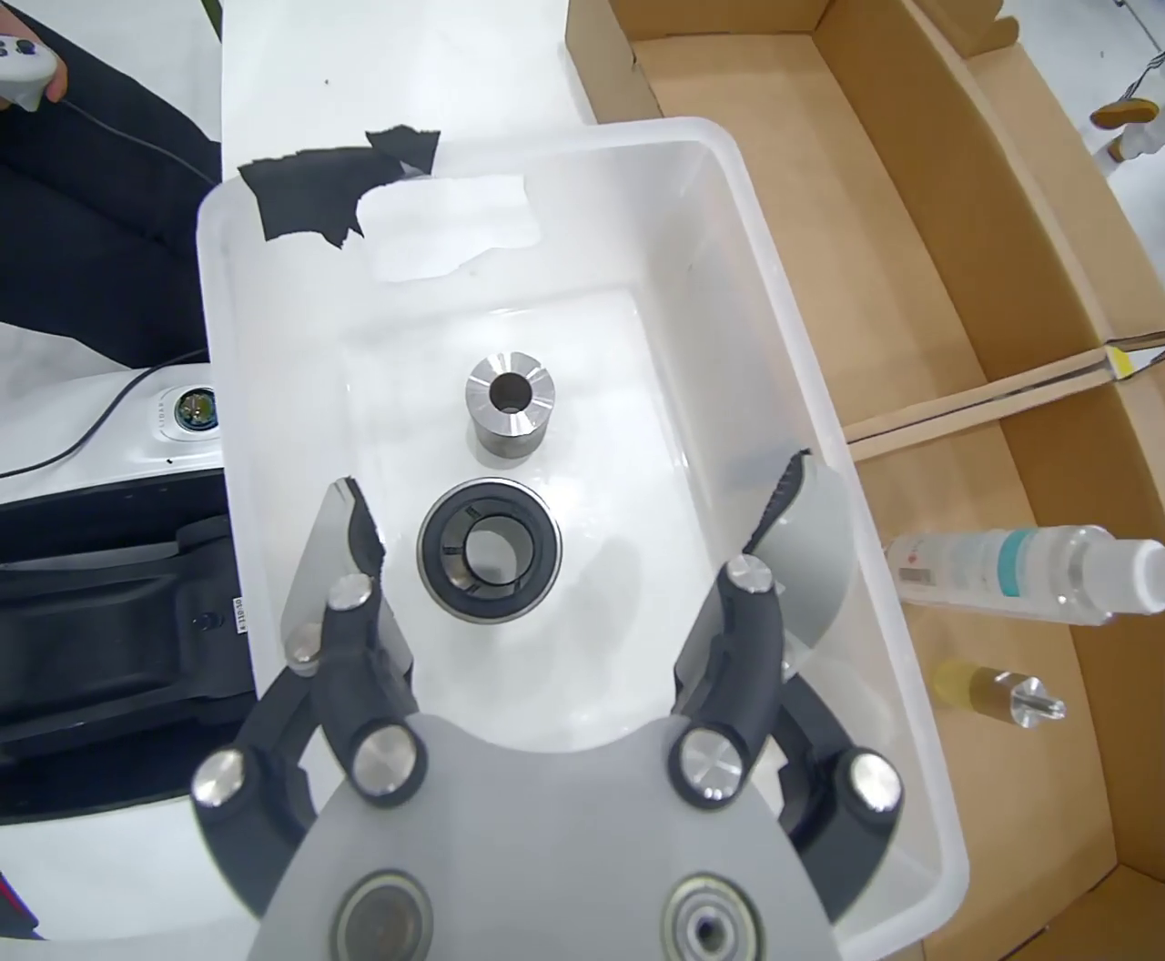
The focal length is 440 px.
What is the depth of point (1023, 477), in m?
0.256
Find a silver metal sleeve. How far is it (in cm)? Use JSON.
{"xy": [510, 401], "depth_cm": 18.8}
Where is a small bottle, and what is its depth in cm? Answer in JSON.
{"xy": [1018, 573], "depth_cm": 16.4}
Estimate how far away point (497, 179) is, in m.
0.163
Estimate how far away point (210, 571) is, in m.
0.500
